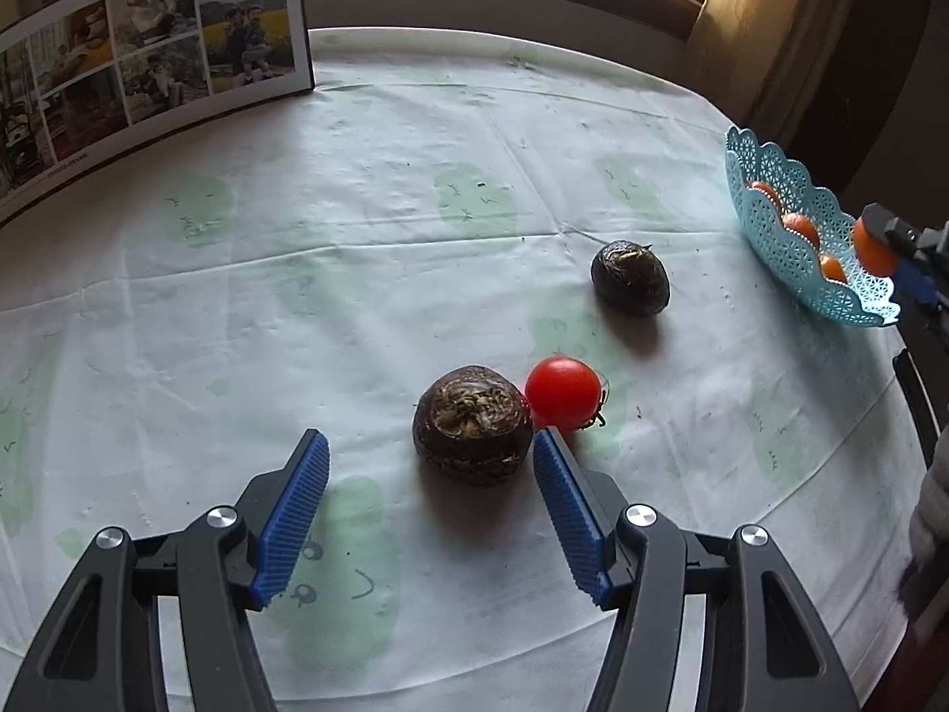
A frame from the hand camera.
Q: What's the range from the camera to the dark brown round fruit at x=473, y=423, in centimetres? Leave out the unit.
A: 11.9
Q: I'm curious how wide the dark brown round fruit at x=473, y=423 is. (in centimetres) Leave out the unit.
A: 3.8
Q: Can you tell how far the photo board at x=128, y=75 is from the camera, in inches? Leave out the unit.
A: 7.4
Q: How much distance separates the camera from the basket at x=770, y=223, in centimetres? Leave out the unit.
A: 18.8
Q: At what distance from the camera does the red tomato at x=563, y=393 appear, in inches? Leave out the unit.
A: 5.2
